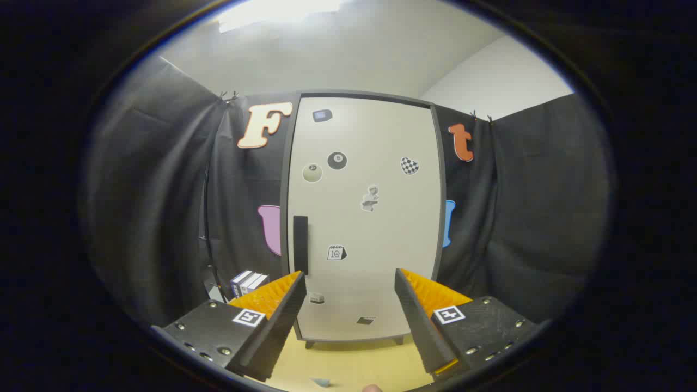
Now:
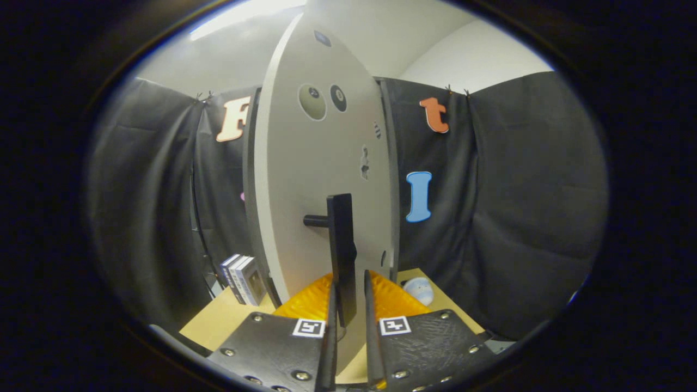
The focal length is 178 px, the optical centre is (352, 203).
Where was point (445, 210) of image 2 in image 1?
[464, 238]
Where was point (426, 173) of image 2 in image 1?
[450, 202]
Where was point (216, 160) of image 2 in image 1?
[235, 168]
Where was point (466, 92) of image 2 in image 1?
[489, 119]
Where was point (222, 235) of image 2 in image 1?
[232, 247]
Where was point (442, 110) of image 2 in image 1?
[468, 137]
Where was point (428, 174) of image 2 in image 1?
[452, 203]
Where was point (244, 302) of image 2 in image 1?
hidden
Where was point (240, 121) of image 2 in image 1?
[266, 128]
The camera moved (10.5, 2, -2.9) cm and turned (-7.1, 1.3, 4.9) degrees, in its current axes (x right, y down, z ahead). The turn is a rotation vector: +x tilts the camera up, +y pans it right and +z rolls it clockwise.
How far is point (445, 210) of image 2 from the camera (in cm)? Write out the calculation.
Same point in image 1: (464, 238)
Lens distortion: too large to triangulate
Estimated depth ≈ 96.6 cm
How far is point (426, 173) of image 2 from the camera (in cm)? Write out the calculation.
Same point in image 1: (450, 202)
Lens distortion: too large to triangulate
Estimated depth ≈ 91.4 cm
